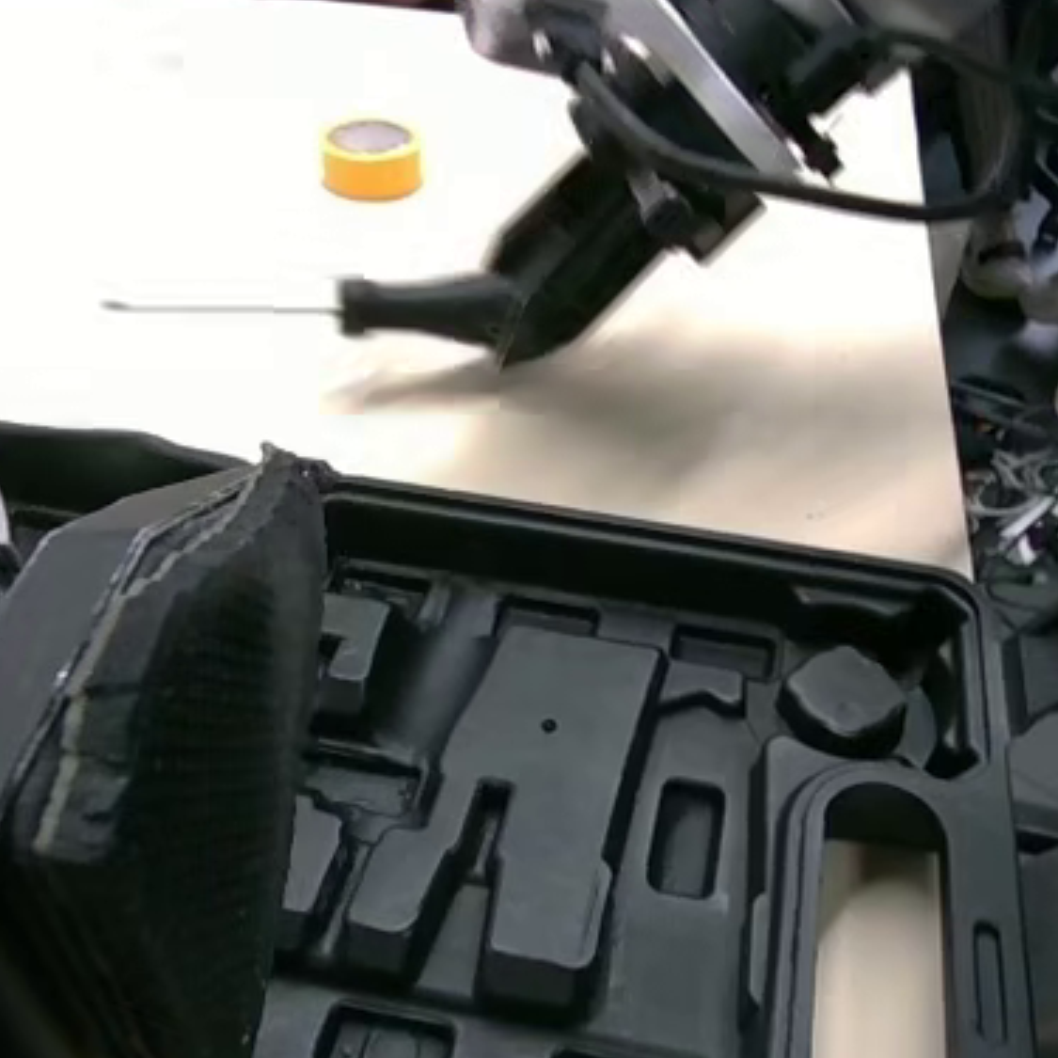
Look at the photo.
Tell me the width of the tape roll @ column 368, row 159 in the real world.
40 mm
